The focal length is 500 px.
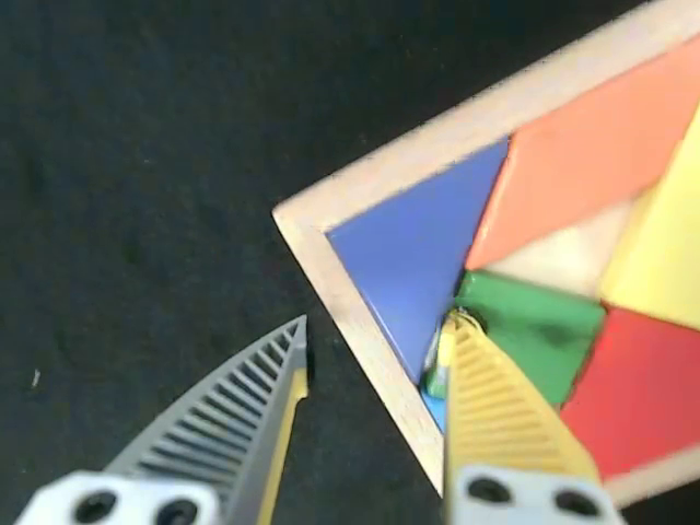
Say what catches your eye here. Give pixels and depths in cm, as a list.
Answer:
- green square (537, 329): 12.5 cm

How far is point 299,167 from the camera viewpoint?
124 millimetres

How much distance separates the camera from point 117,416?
0.492 ft

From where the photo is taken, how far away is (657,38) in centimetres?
10.4

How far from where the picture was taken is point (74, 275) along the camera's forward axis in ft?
0.454

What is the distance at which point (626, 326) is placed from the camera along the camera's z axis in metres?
0.125

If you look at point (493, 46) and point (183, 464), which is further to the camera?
point (493, 46)

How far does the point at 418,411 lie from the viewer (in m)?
0.135

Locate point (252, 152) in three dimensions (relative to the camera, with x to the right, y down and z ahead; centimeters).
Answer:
(-2.1, -2.6, 12.4)

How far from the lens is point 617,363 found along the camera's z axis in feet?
0.420

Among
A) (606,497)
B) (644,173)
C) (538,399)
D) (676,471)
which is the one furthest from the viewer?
(676,471)

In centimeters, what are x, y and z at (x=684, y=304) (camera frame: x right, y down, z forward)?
(8.4, 1.2, 12.1)

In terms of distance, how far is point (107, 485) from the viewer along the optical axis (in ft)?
0.235

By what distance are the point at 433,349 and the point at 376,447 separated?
1.53 inches

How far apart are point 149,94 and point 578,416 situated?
13.8 centimetres

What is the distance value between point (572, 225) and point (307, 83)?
2.83 inches

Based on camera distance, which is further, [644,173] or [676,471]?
[676,471]

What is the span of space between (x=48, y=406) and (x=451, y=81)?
0.147 metres
